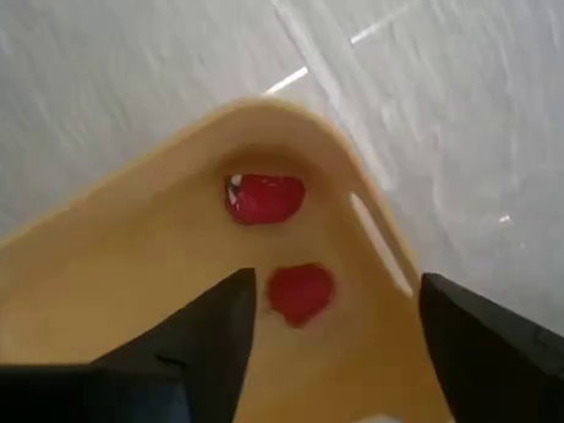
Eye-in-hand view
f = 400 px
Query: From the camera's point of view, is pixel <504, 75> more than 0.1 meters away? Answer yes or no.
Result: Yes
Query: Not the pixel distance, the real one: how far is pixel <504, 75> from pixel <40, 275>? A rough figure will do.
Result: 0.27 meters
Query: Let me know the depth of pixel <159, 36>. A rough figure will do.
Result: 0.21 meters
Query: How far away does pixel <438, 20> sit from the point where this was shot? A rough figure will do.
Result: 0.21 meters
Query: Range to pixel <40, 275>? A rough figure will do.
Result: 0.20 meters
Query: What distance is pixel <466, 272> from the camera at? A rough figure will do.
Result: 0.22 meters
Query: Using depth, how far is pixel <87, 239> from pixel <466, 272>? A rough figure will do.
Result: 0.20 meters
